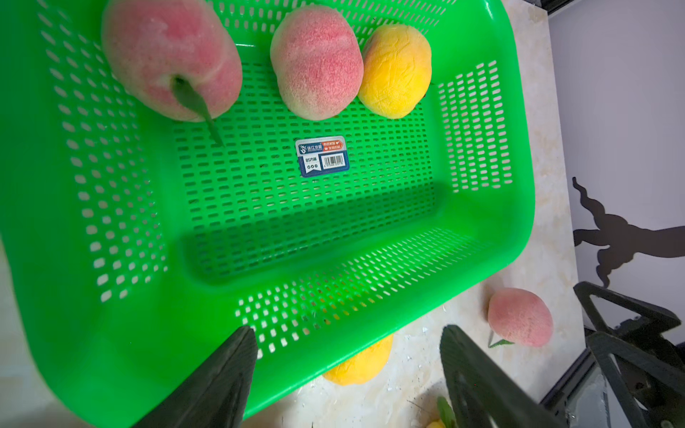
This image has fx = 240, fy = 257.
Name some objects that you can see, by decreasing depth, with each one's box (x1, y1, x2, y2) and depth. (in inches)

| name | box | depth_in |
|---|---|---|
| pink peach | [488, 288, 553, 347] | 12.7 |
| yellow fruit | [359, 24, 432, 119] | 8.3 |
| yellow fruit | [323, 335, 393, 386] | 7.3 |
| pink peach | [270, 5, 364, 121] | 6.6 |
| green plastic basket | [0, 0, 534, 427] | 5.3 |
| pink peach | [102, 0, 242, 121] | 4.8 |

